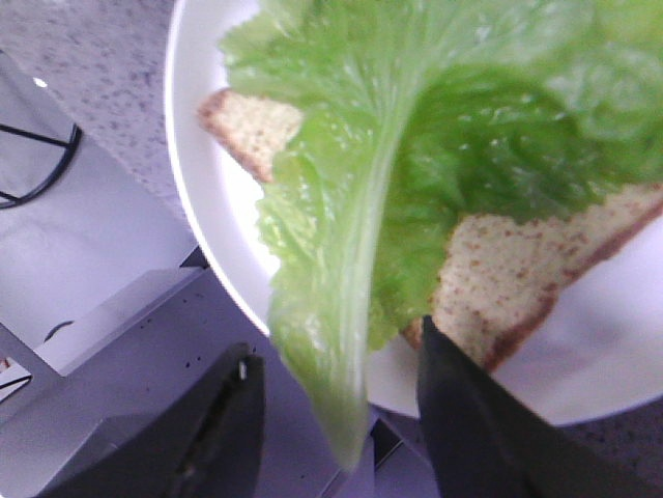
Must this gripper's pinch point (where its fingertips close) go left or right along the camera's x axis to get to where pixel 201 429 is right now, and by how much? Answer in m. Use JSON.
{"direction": "left", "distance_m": 0.022}

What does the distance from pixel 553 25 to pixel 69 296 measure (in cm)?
123.1

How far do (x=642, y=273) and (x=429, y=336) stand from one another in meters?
0.078

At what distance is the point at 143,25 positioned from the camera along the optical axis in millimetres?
178

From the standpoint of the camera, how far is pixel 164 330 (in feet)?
2.224

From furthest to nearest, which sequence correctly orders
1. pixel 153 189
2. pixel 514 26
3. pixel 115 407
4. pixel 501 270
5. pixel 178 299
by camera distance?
pixel 178 299 > pixel 115 407 > pixel 153 189 > pixel 501 270 > pixel 514 26

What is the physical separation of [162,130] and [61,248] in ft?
3.658

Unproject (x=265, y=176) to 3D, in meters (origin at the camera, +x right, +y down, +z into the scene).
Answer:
(-0.018, -0.018, 0.149)

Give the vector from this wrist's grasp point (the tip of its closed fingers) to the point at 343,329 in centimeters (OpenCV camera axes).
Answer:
(0.1, -0.9, 0.8)

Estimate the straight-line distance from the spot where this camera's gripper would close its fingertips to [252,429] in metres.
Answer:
0.023

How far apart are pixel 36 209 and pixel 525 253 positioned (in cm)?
124.3

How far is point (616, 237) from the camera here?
135 mm

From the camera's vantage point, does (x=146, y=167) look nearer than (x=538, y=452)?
No

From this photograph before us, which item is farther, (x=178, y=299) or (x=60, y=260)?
(x=60, y=260)

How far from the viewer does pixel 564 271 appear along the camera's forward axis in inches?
5.40

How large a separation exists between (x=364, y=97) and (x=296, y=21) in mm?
32

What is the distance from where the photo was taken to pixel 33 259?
3.829ft

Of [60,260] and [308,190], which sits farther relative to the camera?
[60,260]

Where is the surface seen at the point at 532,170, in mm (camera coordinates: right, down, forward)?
(52, -17, 130)

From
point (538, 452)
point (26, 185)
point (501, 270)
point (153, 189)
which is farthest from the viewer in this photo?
point (26, 185)

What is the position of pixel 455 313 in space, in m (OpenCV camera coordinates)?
(0.035, 0.021, 0.142)

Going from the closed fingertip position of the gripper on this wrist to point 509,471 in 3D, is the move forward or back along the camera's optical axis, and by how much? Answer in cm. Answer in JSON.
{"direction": "back", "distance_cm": 5.1}

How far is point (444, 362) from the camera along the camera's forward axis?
0.320 ft

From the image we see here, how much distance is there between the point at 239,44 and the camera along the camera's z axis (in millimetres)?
147

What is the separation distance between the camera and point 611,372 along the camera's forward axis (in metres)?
0.144

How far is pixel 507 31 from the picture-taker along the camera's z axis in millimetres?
117

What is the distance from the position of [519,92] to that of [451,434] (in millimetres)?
79
